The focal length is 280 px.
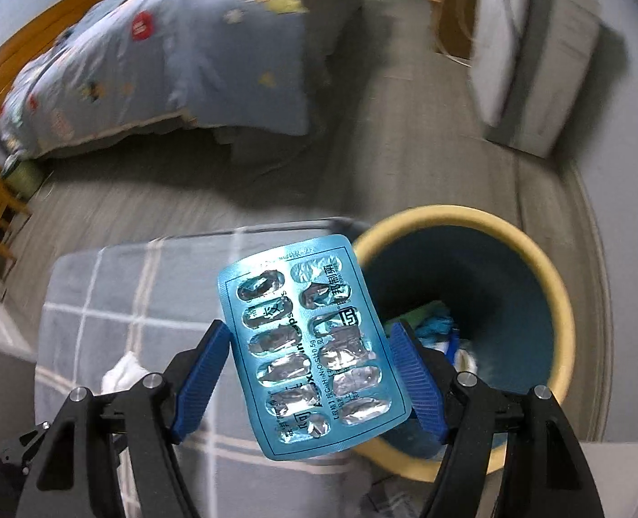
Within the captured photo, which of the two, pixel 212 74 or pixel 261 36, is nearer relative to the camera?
pixel 261 36

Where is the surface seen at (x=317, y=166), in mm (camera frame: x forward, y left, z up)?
(658, 3, 227)

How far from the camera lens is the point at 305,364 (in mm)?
108

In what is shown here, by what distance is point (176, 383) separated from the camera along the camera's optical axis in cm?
7.1

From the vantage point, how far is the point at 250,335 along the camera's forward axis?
0.375 ft

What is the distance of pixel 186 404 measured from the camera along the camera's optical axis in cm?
6.8

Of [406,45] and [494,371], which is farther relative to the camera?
[406,45]

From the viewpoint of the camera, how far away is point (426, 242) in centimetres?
28.2

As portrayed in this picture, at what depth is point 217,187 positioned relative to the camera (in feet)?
2.197

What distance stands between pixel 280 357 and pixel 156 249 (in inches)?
11.69

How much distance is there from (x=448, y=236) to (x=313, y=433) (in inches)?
9.64

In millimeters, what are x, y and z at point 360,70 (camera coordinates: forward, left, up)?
(867, -163, 706)

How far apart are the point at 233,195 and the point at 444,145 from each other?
1.865 feet

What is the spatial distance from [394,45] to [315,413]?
1.418 meters

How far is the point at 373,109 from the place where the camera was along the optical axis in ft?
2.441

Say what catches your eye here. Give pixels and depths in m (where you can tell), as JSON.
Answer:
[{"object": "emptied blue blister pack", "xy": [309, 345], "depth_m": 0.112}, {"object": "bin", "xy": [554, 277]}]

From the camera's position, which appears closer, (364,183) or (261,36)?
(261,36)

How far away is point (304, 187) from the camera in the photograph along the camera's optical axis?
0.633 m
